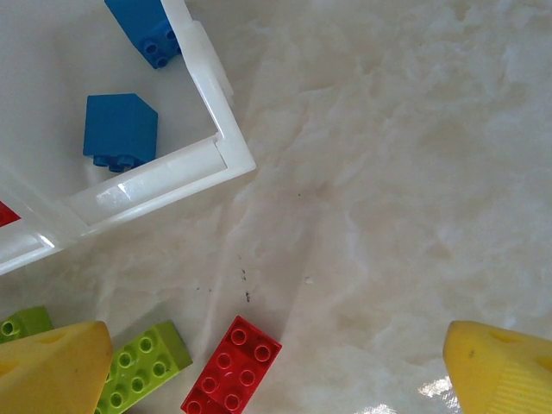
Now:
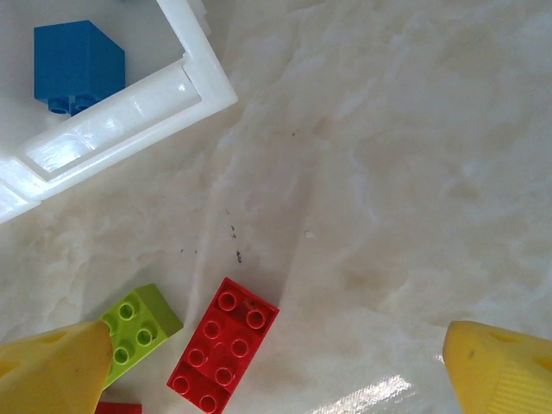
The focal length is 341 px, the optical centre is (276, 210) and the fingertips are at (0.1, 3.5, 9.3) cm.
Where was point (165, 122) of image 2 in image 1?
[194, 183]
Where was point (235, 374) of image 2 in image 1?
[241, 401]
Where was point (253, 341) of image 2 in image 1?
[259, 372]
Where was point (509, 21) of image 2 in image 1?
[476, 116]
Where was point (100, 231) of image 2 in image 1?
[125, 267]
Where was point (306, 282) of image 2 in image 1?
[305, 321]
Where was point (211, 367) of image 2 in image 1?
[221, 394]
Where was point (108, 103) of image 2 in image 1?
[149, 166]
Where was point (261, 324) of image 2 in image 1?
[267, 358]
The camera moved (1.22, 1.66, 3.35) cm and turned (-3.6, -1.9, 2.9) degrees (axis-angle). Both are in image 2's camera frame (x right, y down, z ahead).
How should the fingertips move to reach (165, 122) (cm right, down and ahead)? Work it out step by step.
Same point in image 1: (194, 183)
Lens distortion: small
With the camera's turn undone = (194, 183) rotated by (3.6, 1.9, -2.9) degrees = (204, 166)
Parallax in y = 166 − 122 = 44 px
Pixels from centre = 166 − 210 = -44 px
Depth = (focal length × move down − pixels from centre × move ahead) / parallax = (341 × 1.66 − (-44) × 3.35) / 44 = (566.06 − (-147.4)) / 44 = 713.46 / 44 = 16.2 cm
Right of the camera = (x − centre x) × depth / focal length = (165 − 276) × 16.2 / 341 = -5.3 cm
Down from the camera = (y − centre y) × depth / focal length = (122 − 210) × 16.2 / 341 = -4.2 cm
Offset = (right, down, depth) − fingertips = (-5.3, -4.2, 16.2) − (0.1, 3.5, 9.3) = (-5.4, -7.7, 6.9) cm
Between the fingers? no
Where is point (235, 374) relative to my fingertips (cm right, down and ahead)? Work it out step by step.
Same point in image 1: (241, 401)
Lens distortion: small
With the camera's turn undone = (241, 401) rotated by (3.6, 1.9, -2.9) degrees = (262, 375)
Parallax in x = 262 − 235 = 27 px
Pixels from centre = 262 − 276 = -14 px
Depth = (focal length × move right − pixels from centre × move ahead) / parallax = (341 × 1.22 − (-14) × 3.35) / 27 = (416.02 − (-46.9)) / 27 = 462.92 / 27 = 17.1 cm
Right of the camera = (x − centre x) × depth / focal length = (235 − 276) × 17.1 / 341 = -2.1 cm
Down from the camera = (y − centre y) × depth / focal length = (374 − 210) × 17.1 / 341 = 8.2 cm
Offset = (right, down, depth) − fingertips = (-2.1, 8.2, 17.1) − (0.1, 3.5, 9.3) = (-2.2, 4.7, 7.8) cm
Between the fingers? no
